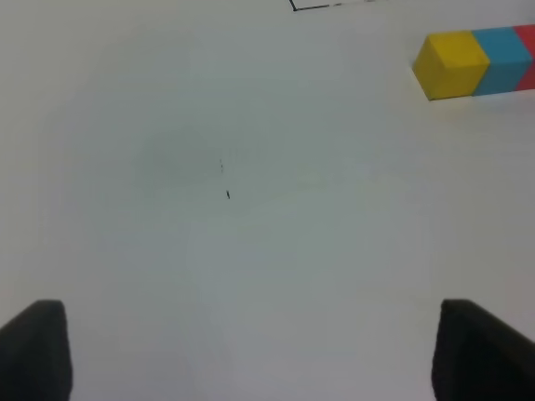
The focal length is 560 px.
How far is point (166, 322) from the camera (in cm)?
35.2
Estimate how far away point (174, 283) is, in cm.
36.7
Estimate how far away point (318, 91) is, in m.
0.473
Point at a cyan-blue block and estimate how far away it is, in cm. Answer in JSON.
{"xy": [501, 43], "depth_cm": 46.1}
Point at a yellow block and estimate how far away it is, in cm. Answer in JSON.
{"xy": [451, 65], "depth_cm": 44.4}
